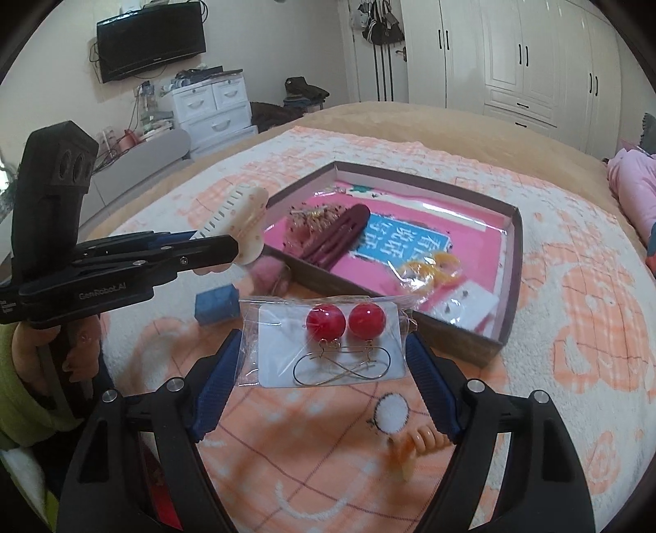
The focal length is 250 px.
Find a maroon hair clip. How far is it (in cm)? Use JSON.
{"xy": [336, 240], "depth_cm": 27.4}
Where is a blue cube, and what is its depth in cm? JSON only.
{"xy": [217, 304], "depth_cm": 20.9}
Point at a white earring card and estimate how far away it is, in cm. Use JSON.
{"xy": [459, 305], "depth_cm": 19.6}
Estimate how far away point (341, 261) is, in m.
0.27
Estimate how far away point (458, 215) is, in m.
0.31
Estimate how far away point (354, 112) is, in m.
1.02
